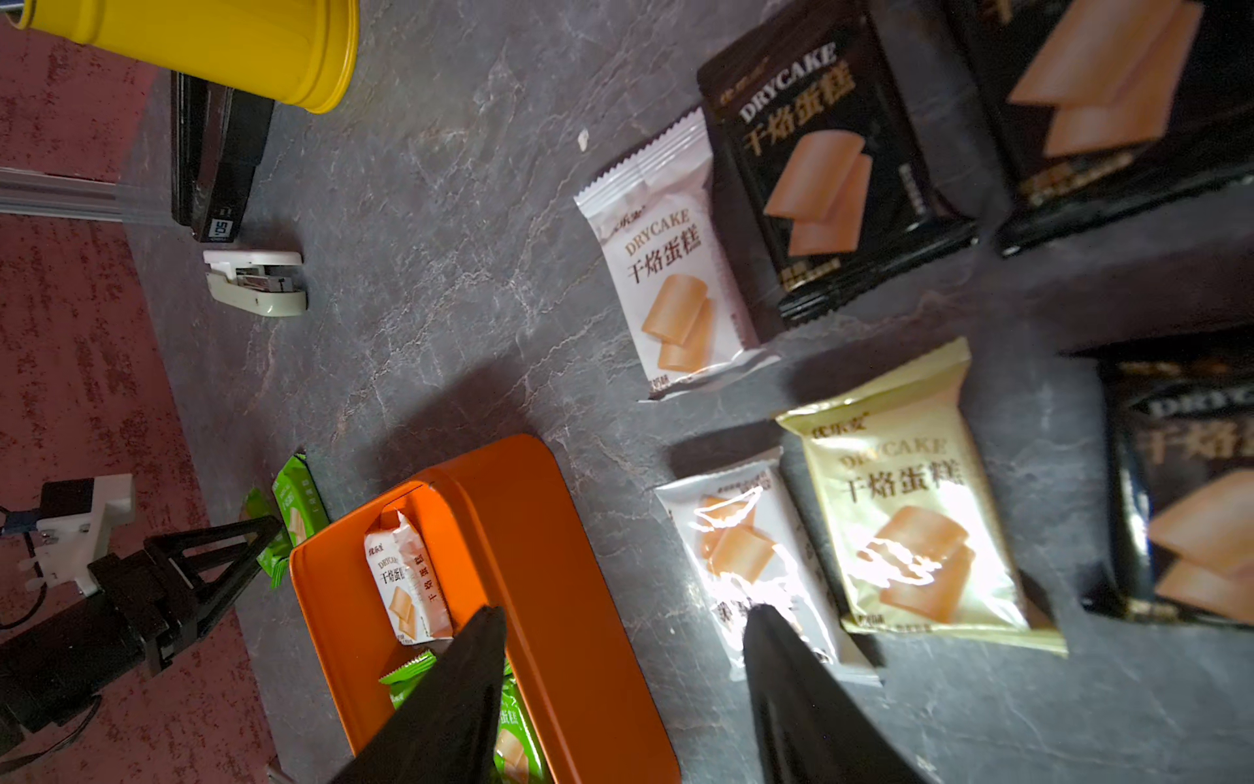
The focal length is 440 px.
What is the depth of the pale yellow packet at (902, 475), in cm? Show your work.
Physical size ≈ 7.4 cm
Edges: (871, 381), (954, 635)
Size in pixels = √((954 − 871)² + (635 − 381)²) = 267 px
Distance from the camera = focal length × physical size ÷ size in pixels = 440 × 7.4 ÷ 267 = 12.2 cm
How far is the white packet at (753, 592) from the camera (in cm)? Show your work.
Physical size ≈ 4.5 cm
Edges: (710, 610), (819, 565)
Size in pixels = √((819 − 710)² + (610 − 565)²) = 118 px
Distance from the camera = focal length × physical size ÷ size in pixels = 440 × 4.5 ÷ 118 = 16.8 cm
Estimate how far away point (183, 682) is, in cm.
55.2
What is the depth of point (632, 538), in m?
0.205
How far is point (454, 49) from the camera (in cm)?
21.3
